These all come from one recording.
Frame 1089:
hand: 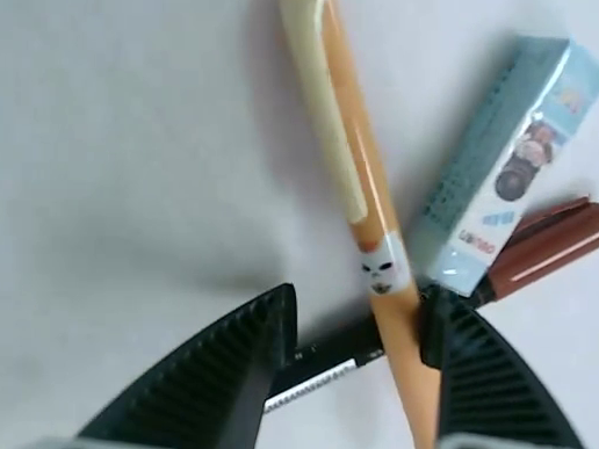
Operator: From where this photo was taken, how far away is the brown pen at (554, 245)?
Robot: 15.7 centimeters.
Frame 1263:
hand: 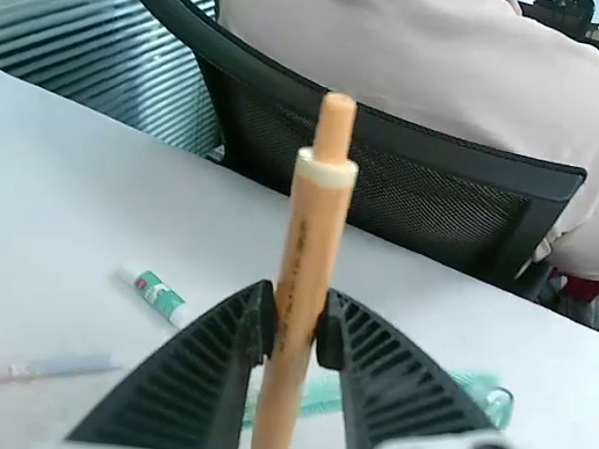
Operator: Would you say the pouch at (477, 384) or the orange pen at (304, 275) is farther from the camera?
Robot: The pouch.
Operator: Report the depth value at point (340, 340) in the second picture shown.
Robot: 12.2 centimeters.
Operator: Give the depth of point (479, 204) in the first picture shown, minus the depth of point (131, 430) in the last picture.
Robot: 5.7 centimeters.
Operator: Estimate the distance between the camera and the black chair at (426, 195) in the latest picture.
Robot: 46.6 centimeters.
